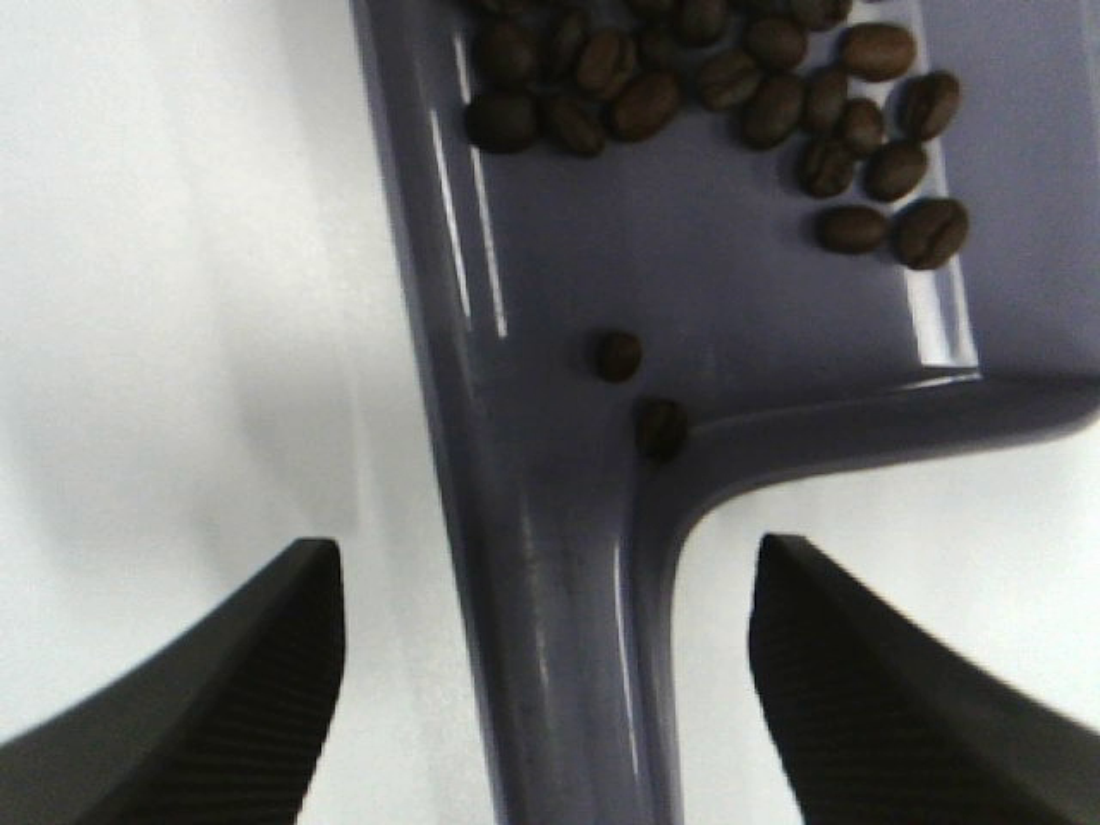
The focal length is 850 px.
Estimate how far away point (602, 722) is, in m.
0.149
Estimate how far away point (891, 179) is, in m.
0.128
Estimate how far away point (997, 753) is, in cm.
6.9
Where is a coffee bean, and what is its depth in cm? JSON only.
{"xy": [934, 227], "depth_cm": 13.1}
